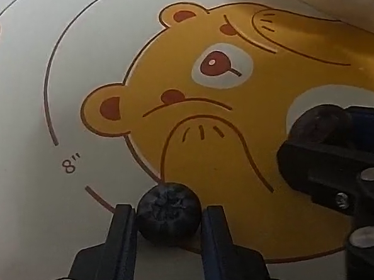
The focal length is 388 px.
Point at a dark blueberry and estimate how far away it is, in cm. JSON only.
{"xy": [169, 212], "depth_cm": 12.0}
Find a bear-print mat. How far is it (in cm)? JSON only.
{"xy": [22, 155], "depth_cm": 15.0}
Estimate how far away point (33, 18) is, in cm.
21.0
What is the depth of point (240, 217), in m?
0.13
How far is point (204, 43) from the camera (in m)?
0.19
